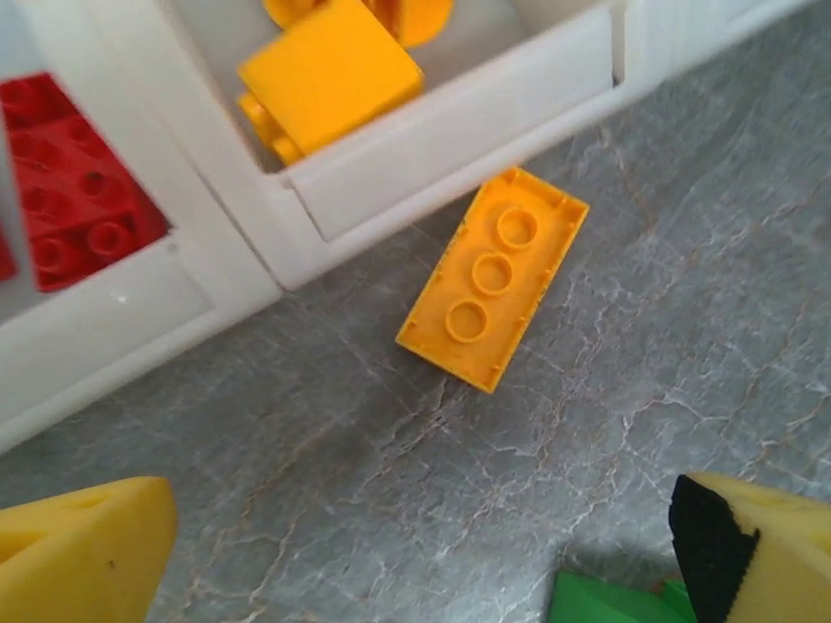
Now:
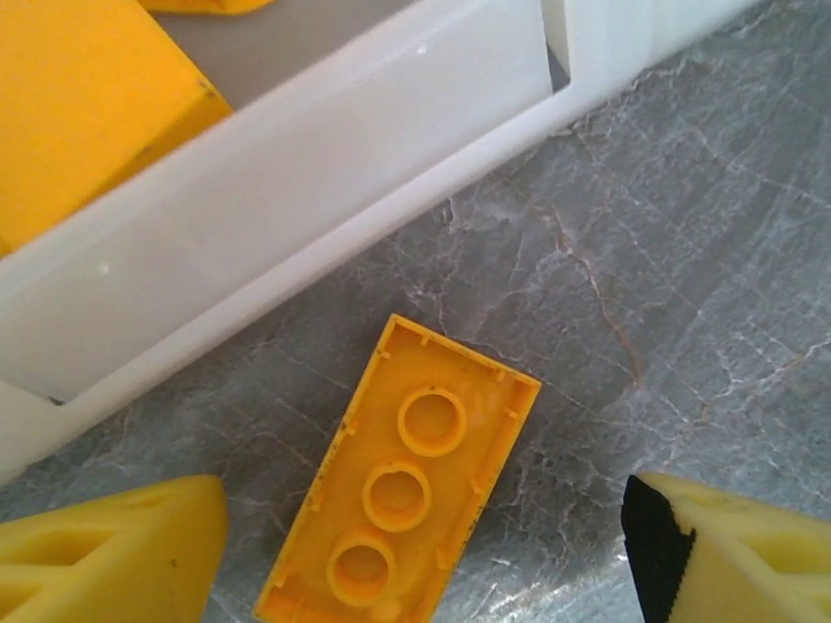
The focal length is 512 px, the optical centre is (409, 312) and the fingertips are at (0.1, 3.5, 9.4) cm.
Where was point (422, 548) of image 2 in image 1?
[507, 310]
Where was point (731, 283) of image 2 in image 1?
[713, 172]
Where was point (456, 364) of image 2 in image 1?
[533, 197]
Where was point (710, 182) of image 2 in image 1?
[699, 108]
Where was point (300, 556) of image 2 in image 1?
[429, 306]
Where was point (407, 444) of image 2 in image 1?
[502, 239]
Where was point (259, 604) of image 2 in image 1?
[401, 332]
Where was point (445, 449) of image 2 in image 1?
[526, 245]
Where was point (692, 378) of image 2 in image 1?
[686, 231]
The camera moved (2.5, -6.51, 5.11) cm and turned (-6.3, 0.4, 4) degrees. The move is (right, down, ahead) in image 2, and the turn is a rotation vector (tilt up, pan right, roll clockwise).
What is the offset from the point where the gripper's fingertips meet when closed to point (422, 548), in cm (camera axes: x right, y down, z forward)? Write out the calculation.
In image 1: (507, 310)
Lens distortion: small
With the camera's turn undone = (507, 310) rotated by (6.3, -0.4, -4) degrees = (502, 247)
Parallax in y = 247 - 548 = -301 px
Pixels from centre = 247 - 312 = -65 px
Depth = (focal length * move down - pixels from centre * move ahead) / parallax = (512 * (-6.51) - (-65) * 5.11) / (-301) = (-3333.12 - (-332.15)) / (-301) = -3000.97 / (-301) = 10.0 cm
Right of the camera = (x - centre x) * depth / focal length = (422 - 409) * 10.0 / 512 = 0.3 cm
Down from the camera = (y - centre y) * depth / focal length = (548 - 312) * 10.0 / 512 = 4.6 cm
From the fingertips = (right, down, depth) - fingertips = (0.3, 4.6, 10.0) - (0.1, 3.5, 9.4) = (0.2, 1.1, 0.6) cm
Is that point where the fingertips would close? maybe
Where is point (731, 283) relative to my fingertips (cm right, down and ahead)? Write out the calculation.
In image 1: (713, 172)
Lens distortion: small
With the camera's turn undone = (713, 172) rotated by (6.3, -0.4, -4) degrees = (707, 88)
Parallax in y = 88 - 283 = -195 px
Pixels from centre = 88 - 312 = -224 px
Depth = (focal length * move down - pixels from centre * move ahead) / parallax = (512 * (-6.51) - (-224) * 5.11) / (-195) = (-3333.12 - (-1144.64)) / (-195) = -2188.48 / (-195) = 11.2 cm
Right of the camera = (x - centre x) * depth / focal length = (731 - 409) * 11.2 / 512 = 7.0 cm
Down from the camera = (y - centre y) * depth / focal length = (283 - 312) * 11.2 / 512 = -0.6 cm
From the fingertips = (right, down, depth) - fingertips = (7.0, -0.6, 11.2) - (0.1, 3.5, 9.4) = (6.9, -4.1, 1.8) cm
Is that point where the fingertips would close? no
